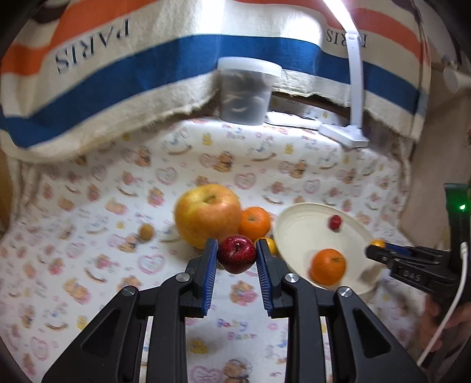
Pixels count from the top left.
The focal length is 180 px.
**Question:** Dragging both straight at the camera, does the big yellow apple near (207,216) reach it after the small red apple near (237,258)?
A: no
B: yes
**Answer:** B

**Question:** Suppose a depth sensor read the big yellow apple near (207,216) as exactly as far away as the small red apple near (237,258), and the reading for the small red apple near (237,258) was accurate. Was the reading for the big yellow apple near (207,216) too high or too low?
A: too high
B: too low
**Answer:** B

